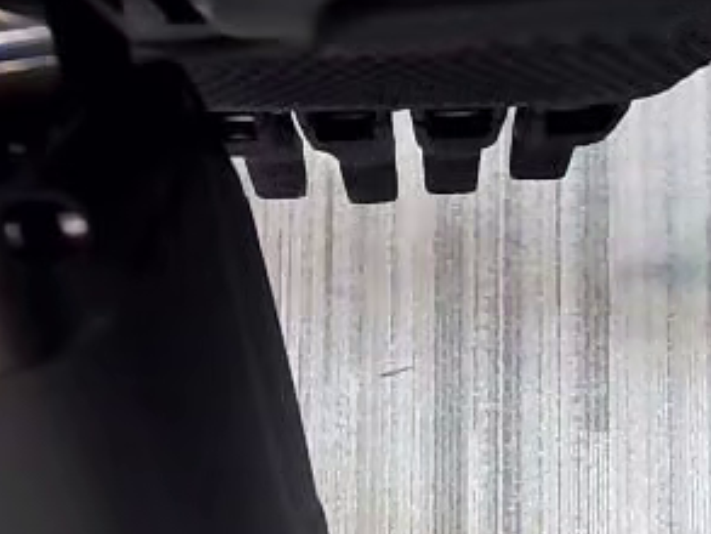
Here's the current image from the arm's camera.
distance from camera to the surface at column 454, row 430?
By my estimate, the surface at column 454, row 430 is 638 mm from the camera.

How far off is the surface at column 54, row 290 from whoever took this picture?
The surface at column 54, row 290 is at a depth of 48 mm.

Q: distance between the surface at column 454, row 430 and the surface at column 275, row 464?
The real-world distance between the surface at column 454, row 430 and the surface at column 275, row 464 is approximately 597 mm.

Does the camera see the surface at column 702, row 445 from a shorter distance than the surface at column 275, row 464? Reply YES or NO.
NO

